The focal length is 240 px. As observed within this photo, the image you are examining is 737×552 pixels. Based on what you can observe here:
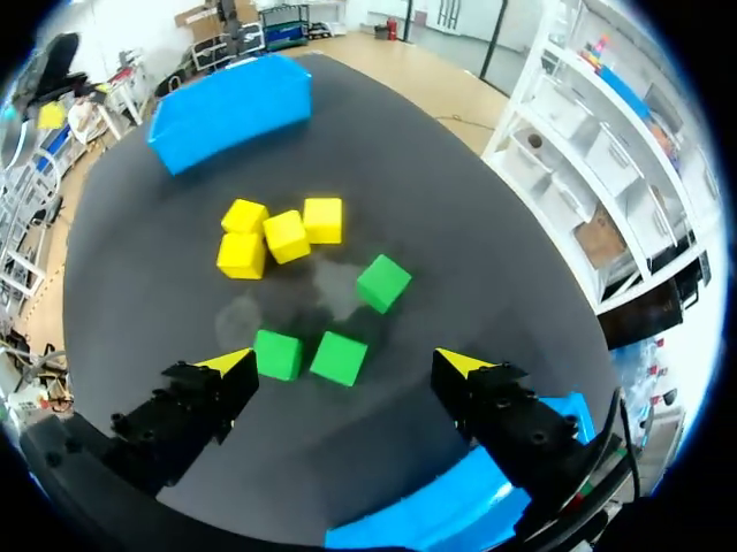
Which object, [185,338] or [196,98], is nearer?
[185,338]

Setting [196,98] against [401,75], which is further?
[401,75]

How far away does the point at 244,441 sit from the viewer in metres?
0.144

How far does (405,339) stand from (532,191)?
1.304 meters

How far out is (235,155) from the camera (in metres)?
0.263

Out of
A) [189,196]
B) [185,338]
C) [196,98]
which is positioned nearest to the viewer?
[185,338]

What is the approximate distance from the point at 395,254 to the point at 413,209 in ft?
0.183

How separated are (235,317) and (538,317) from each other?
0.285 metres

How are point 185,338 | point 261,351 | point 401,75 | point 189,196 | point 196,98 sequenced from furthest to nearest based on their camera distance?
point 401,75 → point 196,98 → point 189,196 → point 185,338 → point 261,351

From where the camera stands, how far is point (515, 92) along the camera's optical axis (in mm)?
735

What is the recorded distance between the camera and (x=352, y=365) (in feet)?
0.487

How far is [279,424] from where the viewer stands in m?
0.153

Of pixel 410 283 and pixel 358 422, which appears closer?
pixel 358 422

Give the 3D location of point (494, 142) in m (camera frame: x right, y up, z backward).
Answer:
(0.764, 0.693, -1.035)

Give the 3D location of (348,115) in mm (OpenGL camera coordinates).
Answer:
(-9, 221, -300)

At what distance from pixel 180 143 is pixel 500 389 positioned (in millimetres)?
368

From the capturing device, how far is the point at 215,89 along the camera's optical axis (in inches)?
11.14

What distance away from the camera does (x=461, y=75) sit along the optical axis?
192.3 cm

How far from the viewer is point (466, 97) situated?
166.3 cm

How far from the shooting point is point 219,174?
0.250 m

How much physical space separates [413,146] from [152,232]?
342 mm

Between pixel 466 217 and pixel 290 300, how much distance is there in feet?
0.629

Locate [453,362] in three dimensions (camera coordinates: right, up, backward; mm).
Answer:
(40, -38, -87)
